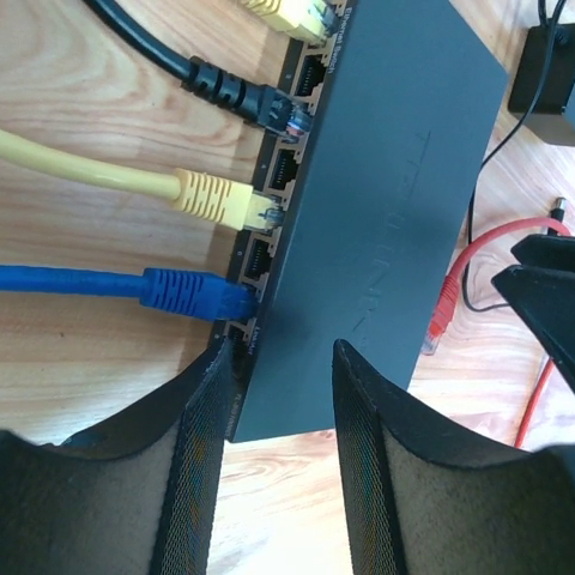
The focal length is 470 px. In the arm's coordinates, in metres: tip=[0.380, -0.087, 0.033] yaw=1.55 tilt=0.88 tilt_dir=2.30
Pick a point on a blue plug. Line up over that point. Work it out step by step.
Blue plug: at (192, 294)
Going straight down, the gripper lands at: (278, 353)
Offset right in the image: about -0.025 m
Offset up in the image: about 0.023 m
Image right, in the arm's axes = (cos(yaw), sin(yaw)) = (cos(1.55), sin(1.55)) = (0.021, 1.000)
Image up, in the arm's axes = (-sin(yaw), cos(yaw)) = (-1.000, 0.021)
Move = offset right * image right + offset up * image up = -0.025 * (0.021, 1.000) + 0.023 * (-1.000, 0.021) = (-0.024, -0.025) m
New position = tip + move = (0.380, -0.087) + (-0.024, -0.025) = (0.356, -0.112) m
Distance to move = sqrt((-0.024)^2 + (-0.025)^2) = 0.035 m
Lined up already (within 0.02 m)? 0.035 >= 0.02, so no
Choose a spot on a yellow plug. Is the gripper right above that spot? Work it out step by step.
Yellow plug: at (215, 198)
Going straight down, the gripper lands at: (278, 353)
Offset right in the image: about -0.018 m
Offset up in the image: about 0.051 m
Image right, in the arm's axes = (cos(yaw), sin(yaw)) = (cos(1.55), sin(1.55)) = (0.021, 1.000)
Image up, in the arm's axes = (-sin(yaw), cos(yaw)) = (-1.000, 0.021)
Move = offset right * image right + offset up * image up = -0.018 * (0.021, 1.000) + 0.051 * (-1.000, 0.021) = (-0.051, -0.017) m
New position = tip + move = (0.380, -0.087) + (-0.051, -0.017) = (0.329, -0.104) m
Distance to move = sqrt((-0.051)^2 + (-0.017)^2) = 0.054 m
Lined up (within 0.02 m)? 0.054 >= 0.02, so no
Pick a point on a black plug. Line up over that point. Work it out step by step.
Black plug: at (253, 106)
Going straight down, the gripper lands at: (278, 353)
Offset right in the image: about -0.004 m
Offset up in the image: about 0.074 m
Image right, in the arm's axes = (cos(yaw), sin(yaw)) = (cos(1.55), sin(1.55)) = (0.021, 1.000)
Image up, in the arm's axes = (-sin(yaw), cos(yaw)) = (-1.000, 0.021)
Move = offset right * image right + offset up * image up = -0.004 * (0.021, 1.000) + 0.074 * (-1.000, 0.021) = (-0.074, -0.002) m
New position = tip + move = (0.380, -0.087) + (-0.074, -0.002) = (0.306, -0.089) m
Distance to move = sqrt((-0.074)^2 + (-0.002)^2) = 0.074 m
Lined up already (within 0.02 m)? 0.074 >= 0.02, so no
